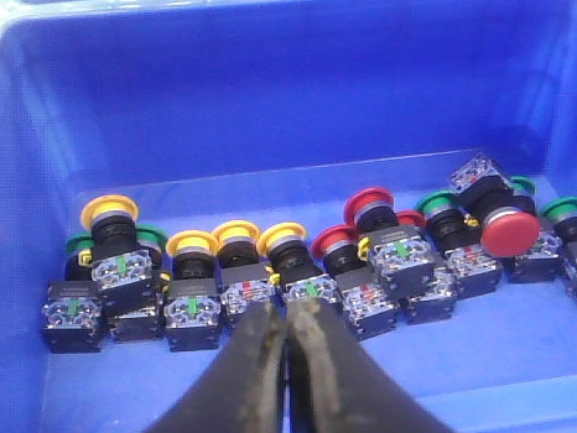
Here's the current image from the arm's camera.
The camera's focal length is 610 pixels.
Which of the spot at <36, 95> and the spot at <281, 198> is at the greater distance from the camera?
spot at <281, 198>
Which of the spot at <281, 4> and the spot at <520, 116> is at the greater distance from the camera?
spot at <520, 116>
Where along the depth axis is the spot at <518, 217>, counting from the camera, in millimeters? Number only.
400
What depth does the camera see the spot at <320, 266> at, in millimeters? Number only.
447
